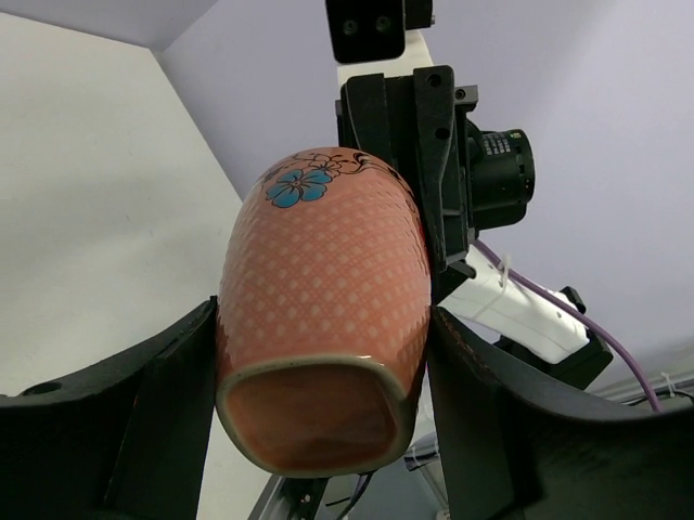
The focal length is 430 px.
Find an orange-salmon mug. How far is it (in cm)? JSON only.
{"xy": [326, 287], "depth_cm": 11.1}
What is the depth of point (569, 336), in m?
0.431
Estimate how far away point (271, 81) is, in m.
0.800
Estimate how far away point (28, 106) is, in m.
0.504
